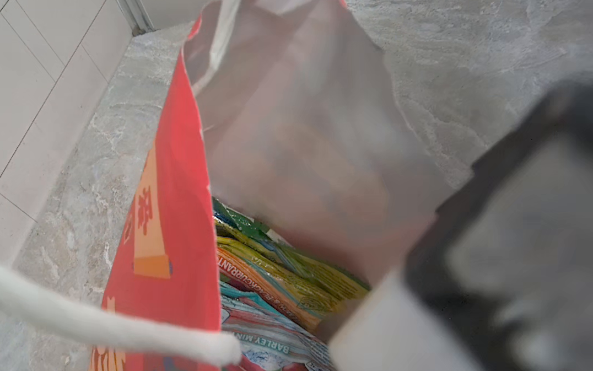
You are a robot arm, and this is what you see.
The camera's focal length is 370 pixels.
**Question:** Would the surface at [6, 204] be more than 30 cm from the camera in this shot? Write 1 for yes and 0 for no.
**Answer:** 1

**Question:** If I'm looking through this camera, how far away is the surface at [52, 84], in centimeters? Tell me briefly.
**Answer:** The surface at [52, 84] appears at a camera distance of 58.3 cm.

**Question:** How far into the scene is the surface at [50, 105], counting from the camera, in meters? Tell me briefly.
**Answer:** The surface at [50, 105] lies at roughly 0.577 m from the camera.

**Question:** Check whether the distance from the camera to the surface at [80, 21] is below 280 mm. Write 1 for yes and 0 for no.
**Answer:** 0

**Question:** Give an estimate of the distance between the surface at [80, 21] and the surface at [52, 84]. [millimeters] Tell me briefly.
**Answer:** Straight-line distance, the surface at [80, 21] to the surface at [52, 84]: 141 mm.

